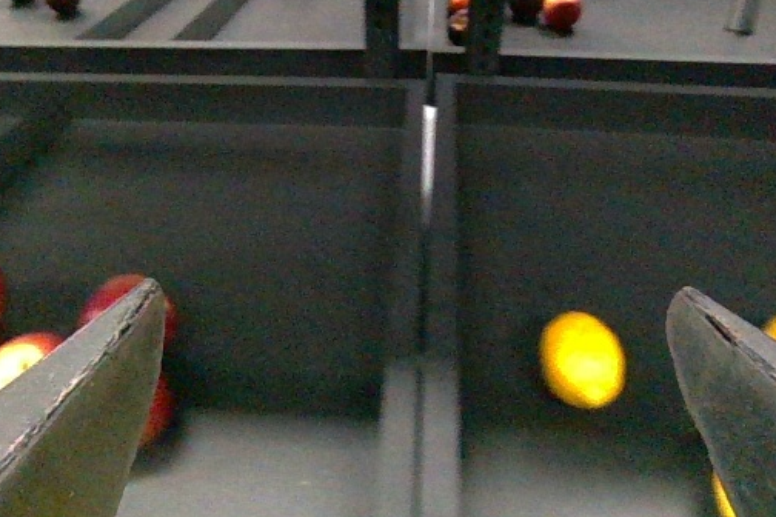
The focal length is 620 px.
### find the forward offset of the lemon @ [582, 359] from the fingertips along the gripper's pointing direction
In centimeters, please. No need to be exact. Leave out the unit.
27

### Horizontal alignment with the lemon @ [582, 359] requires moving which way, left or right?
right

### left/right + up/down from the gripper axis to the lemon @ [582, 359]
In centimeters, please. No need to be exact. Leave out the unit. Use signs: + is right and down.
[16, 31]

